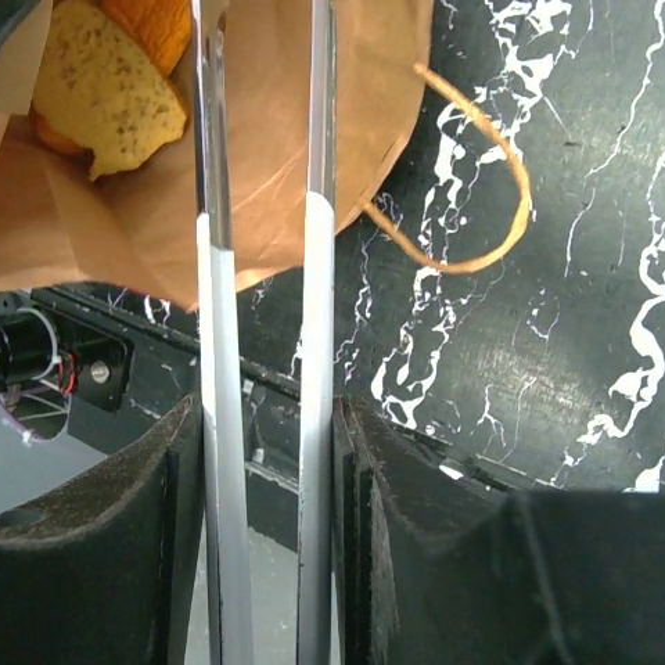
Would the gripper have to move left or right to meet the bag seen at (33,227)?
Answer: left
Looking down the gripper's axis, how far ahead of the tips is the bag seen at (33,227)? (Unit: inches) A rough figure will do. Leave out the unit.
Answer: 6
